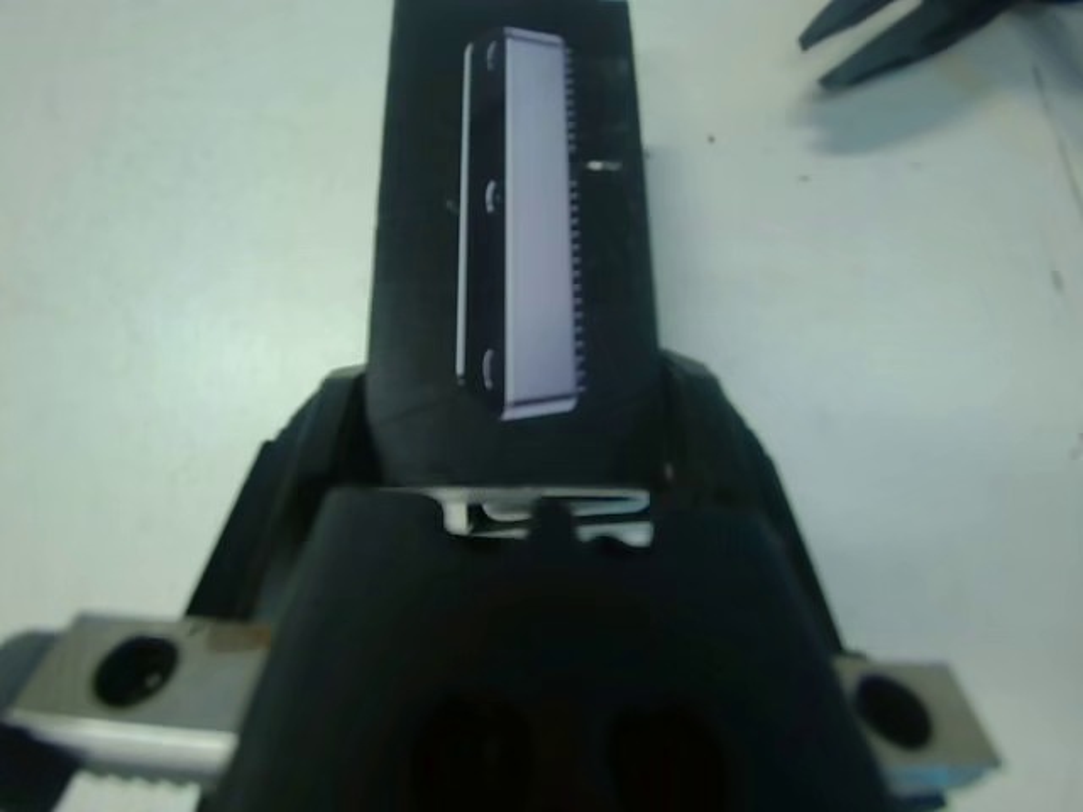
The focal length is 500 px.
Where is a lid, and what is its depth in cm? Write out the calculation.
Pixel: (508, 219)
Endpoints: (378, 243), (648, 243)
Size in pixels = 648 - 378 = 270 px
Physical size ~ 5.4 cm
Distance = focal length * physical size / size in pixels = 500 * 5.4 / 270 = 10.0 cm
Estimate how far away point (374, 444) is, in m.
0.091
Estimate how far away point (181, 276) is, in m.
0.156
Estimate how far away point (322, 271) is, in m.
0.155
